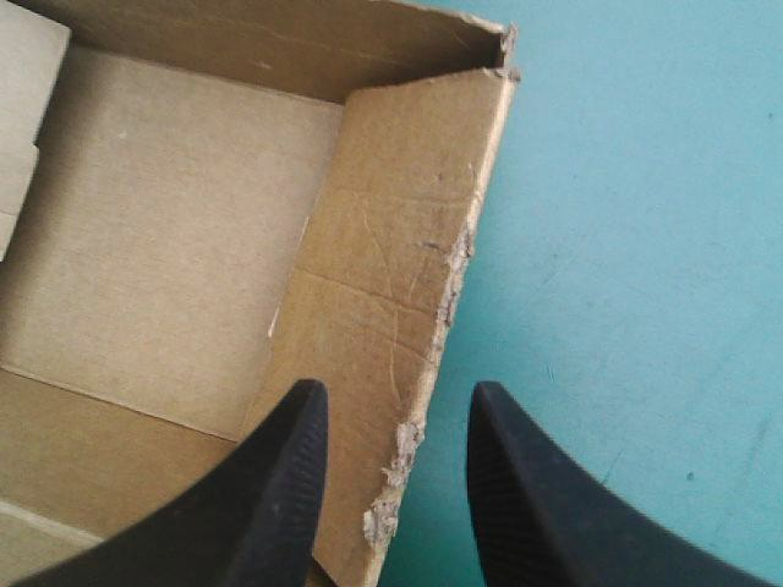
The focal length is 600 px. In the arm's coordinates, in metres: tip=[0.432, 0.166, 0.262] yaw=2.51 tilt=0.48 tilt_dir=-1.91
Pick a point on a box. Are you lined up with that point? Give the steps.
Box: at (248, 219)
Where the gripper would land: (443, 366)
Gap right in the image ≈ -0.088 m
Gap up in the image ≈ 0.066 m
Image right, in the arm's axes = (cos(yaw), sin(yaw)) = (cos(2.51), sin(2.51)) = (-0.807, 0.590)
Image up, in the arm's axes = (-sin(yaw), cos(yaw)) = (-0.590, -0.807)
Move = gap right × image right + gap up × image up = -0.088 × (-0.807, 0.590) + 0.066 × (-0.590, -0.807) = (0.032, -0.105) m
Target = tip + move = (0.432, 0.166) + (0.032, -0.105) = (0.464, 0.061) m
Distance to move = √(0.032² + (-0.105)²) = 0.110 m
Lined up (within 0.02 m)? 0.110 ≥ 0.02, so no
